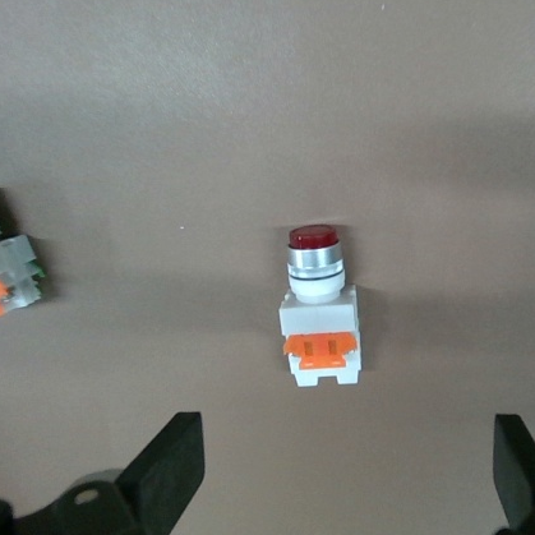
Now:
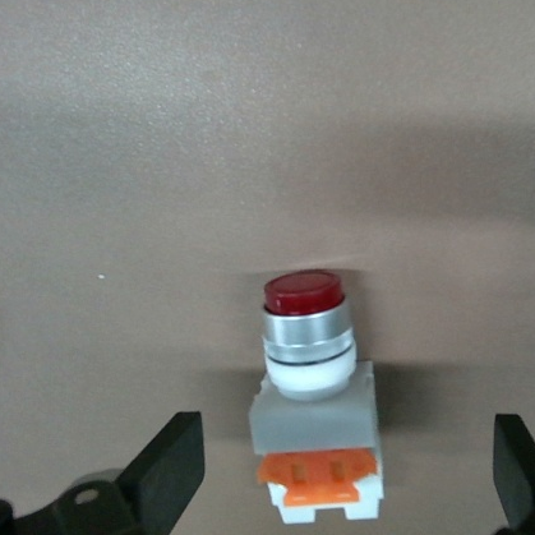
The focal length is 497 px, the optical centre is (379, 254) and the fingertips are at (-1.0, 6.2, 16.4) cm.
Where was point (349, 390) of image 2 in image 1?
[340, 297]
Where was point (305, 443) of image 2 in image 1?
[313, 329]
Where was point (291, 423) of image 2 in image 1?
[304, 316]
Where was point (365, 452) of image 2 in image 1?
[350, 335]
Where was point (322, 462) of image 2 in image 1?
[323, 341]
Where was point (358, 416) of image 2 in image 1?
[346, 312]
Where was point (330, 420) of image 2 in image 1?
[329, 314]
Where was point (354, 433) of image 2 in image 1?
[343, 322]
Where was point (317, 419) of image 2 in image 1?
[320, 314]
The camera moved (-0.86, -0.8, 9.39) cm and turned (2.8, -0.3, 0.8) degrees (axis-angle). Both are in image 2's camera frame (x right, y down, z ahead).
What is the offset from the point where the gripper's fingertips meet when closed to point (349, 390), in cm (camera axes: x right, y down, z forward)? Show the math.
Same point in image 1: (340, 297)
Lens distortion: small
With the camera's turn undone = (340, 297) rotated by (-2.8, 0.3, -0.8) degrees = (343, 322)
Disparity in y = 322 − 390 = -68 px
Pixels from centre = 322 − 254 = 68 px
Depth = (focal length × move down − pixels from centre × move ahead) / disparity = (497 × (-0.8) − 68 × 9.39) / (-68) = (-397.6 − 638.52) / (-68) = -1036.12 / (-68) = 15.2 cm
Right of the camera = (x − centre x) × depth / focal length = (349 − 379) × 15.2 / 497 = -0.9 cm
Down from the camera = (y − centre y) × depth / focal length = (390 − 254) × 15.2 / 497 = 4.2 cm
Offset = (right, down, depth) − fingertips = (-0.9, 4.2, 15.2) − (-1.0, 6.2, 16.4) = (0.1, -2.0, -1.2) cm
Would closing now pinch that exact spot? no
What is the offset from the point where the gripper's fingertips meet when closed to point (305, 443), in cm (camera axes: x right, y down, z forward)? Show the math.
Same point in image 1: (313, 329)
Lens distortion: small
With the camera's turn undone = (313, 329) rotated by (-2.8, 0.3, -0.8) degrees = (316, 355)
Disparity in y = 355 − 443 = -88 px
Pixels from centre = 355 − 254 = 101 px
Depth = (focal length × move down − pixels from centre × move ahead) / disparity = (497 × (-0.8) − 101 × 9.39) / (-88) = (-397.6 − 948.39) / (-88) = -1345.99 / (-88) = 15.3 cm
Right of the camera = (x − centre x) × depth / focal length = (305 − 379) × 15.3 / 497 = -2.3 cm
Down from the camera = (y − centre y) × depth / focal length = (443 − 254) × 15.3 / 497 = 5.8 cm
Offset = (right, down, depth) − fingertips = (-2.3, 5.8, 15.3) − (-1.0, 6.2, 16.4) = (-1.3, -0.4, -1.1) cm
Would closing now pinch that exact spot? yes
